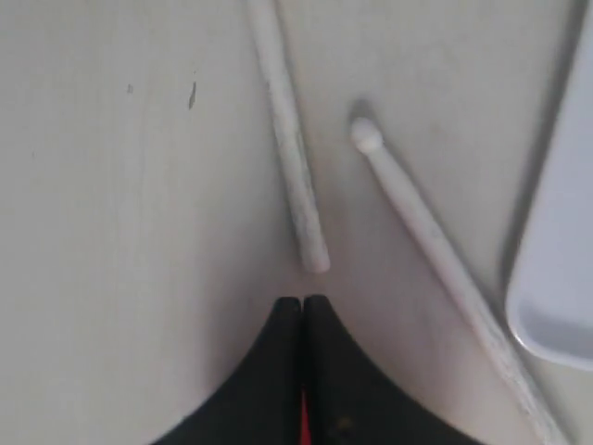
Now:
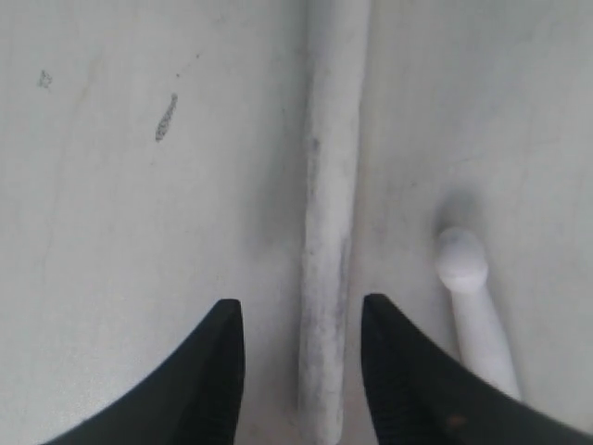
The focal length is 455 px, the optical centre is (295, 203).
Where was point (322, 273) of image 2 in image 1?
[290, 155]
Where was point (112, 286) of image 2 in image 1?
[180, 196]
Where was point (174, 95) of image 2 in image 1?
[194, 82]
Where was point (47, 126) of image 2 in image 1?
[136, 112]
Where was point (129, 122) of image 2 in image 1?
[175, 100]
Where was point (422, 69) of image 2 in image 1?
[311, 37]
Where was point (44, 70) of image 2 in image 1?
[129, 84]
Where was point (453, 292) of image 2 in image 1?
[365, 151]
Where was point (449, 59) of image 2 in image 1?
[323, 29]
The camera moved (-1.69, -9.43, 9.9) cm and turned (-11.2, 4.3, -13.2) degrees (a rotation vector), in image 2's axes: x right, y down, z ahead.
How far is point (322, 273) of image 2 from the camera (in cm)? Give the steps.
Same point in image 1: (290, 155)
Lens distortion: small
With the camera's turn undone = (290, 155) rotated by (11.2, -4.3, 13.2) degrees = (277, 59)
Shift in y = 59 − 273 = -214 px
Pixels from centre = 59 − 203 = -144 px
Depth = (focal length × move down − pixels from centre × move ahead) ÷ shift = (455 × (-9.43) − (-144) × 9.9) ÷ (-214) = (-4290.65 − (-1425.6)) ÷ (-214) = -2865.05 ÷ (-214) = 13.4 cm
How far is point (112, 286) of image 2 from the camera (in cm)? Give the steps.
Same point in image 1: (180, 196)
Lens distortion: small
With the camera's turn undone = (180, 196) rotated by (11.2, -4.3, 13.2) degrees = (155, 73)
Shift in y = 73 − 286 = -213 px
Pixels from centre = 73 − 203 = -130 px
Depth = (focal length × move down − pixels from centre × move ahead) ÷ shift = (455 × (-9.43) − (-130) × 9.9) ÷ (-213) = (-4290.65 − (-1287)) ÷ (-213) = -3003.65 ÷ (-213) = 14.1 cm
